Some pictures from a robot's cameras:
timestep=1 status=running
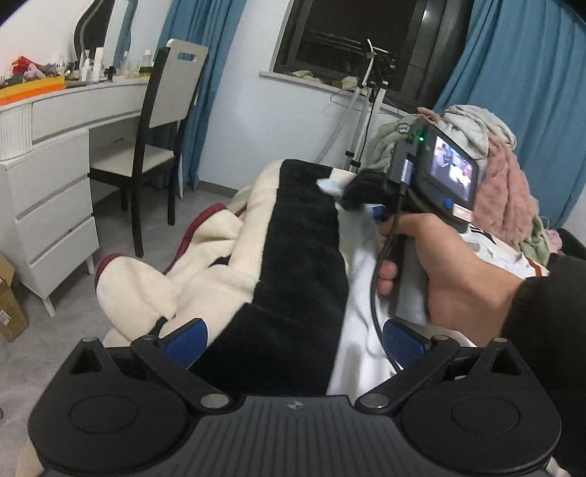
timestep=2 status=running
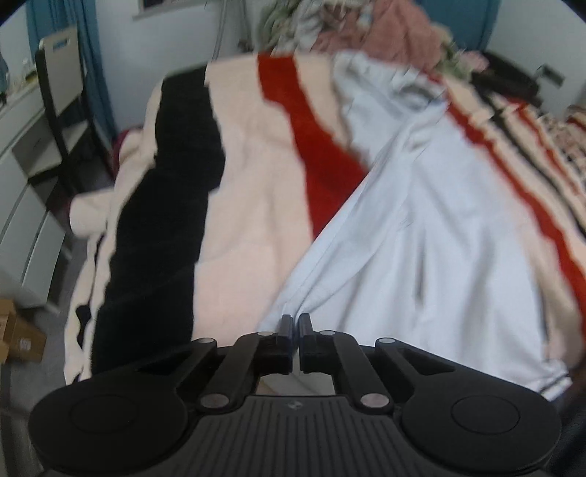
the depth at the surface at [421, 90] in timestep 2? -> 41.9cm.
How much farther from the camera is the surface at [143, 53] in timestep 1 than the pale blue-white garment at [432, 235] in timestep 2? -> 86.2cm.
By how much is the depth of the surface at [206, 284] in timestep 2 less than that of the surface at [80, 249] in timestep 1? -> 65.4cm.
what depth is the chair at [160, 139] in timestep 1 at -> 151.2cm.
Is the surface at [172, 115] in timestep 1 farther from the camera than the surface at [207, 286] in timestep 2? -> Yes.
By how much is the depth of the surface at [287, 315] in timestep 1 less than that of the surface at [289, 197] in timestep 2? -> 6.6cm.
